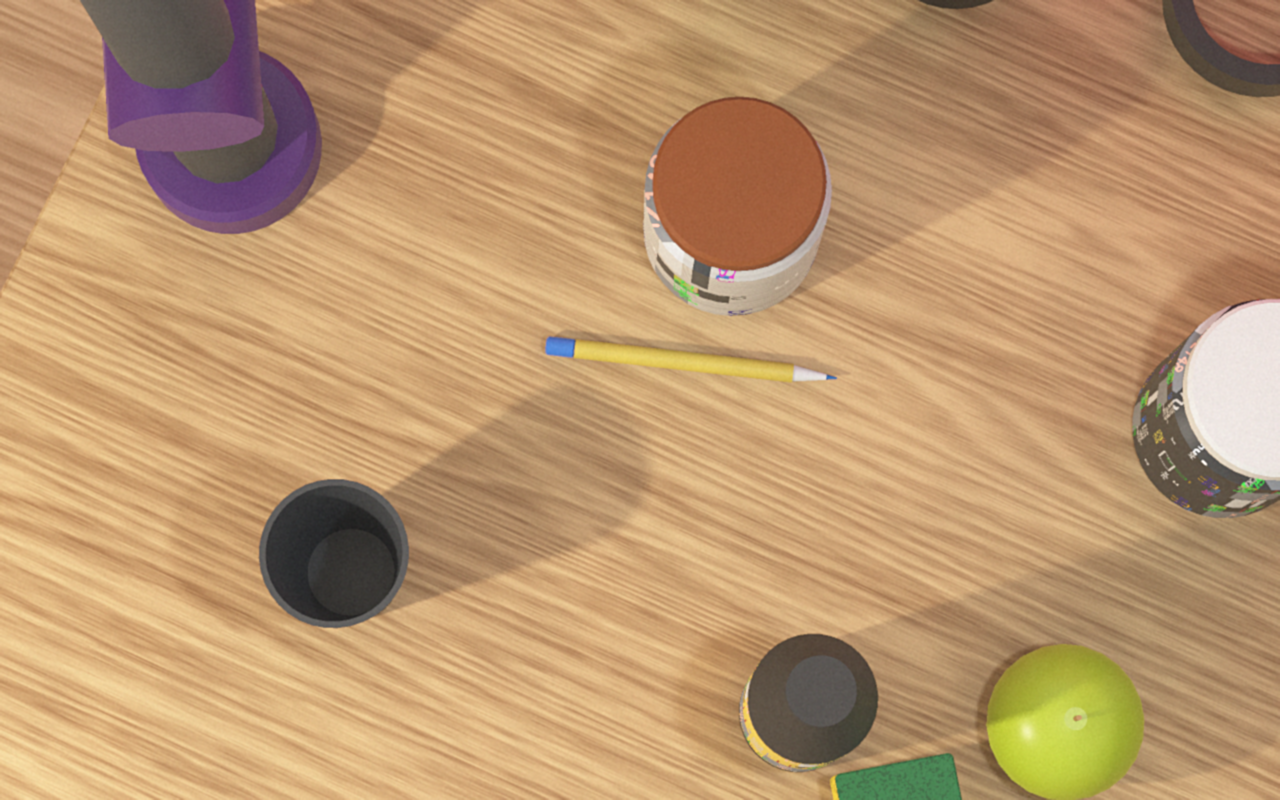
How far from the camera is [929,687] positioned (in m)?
1.46

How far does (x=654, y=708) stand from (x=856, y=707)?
16.9cm

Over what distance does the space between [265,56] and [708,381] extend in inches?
10.49

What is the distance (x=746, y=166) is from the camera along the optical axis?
1.38m

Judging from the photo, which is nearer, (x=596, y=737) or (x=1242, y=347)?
(x=1242, y=347)

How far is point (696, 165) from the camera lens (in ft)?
4.53

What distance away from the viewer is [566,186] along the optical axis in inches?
58.74

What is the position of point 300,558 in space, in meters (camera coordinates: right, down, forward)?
(-0.161, 0.075, 1.440)

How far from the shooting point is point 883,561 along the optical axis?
4.803 feet

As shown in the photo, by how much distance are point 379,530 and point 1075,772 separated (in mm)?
345

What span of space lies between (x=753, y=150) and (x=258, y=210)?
0.813ft

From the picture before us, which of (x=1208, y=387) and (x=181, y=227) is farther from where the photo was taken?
(x=181, y=227)

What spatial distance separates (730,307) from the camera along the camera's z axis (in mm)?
1455

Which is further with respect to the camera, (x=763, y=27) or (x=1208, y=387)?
(x=763, y=27)

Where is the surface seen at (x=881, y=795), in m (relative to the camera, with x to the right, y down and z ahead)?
(0.112, 0.184, 1.409)

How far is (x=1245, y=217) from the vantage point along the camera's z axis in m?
1.49

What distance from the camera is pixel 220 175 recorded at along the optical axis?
4.726ft
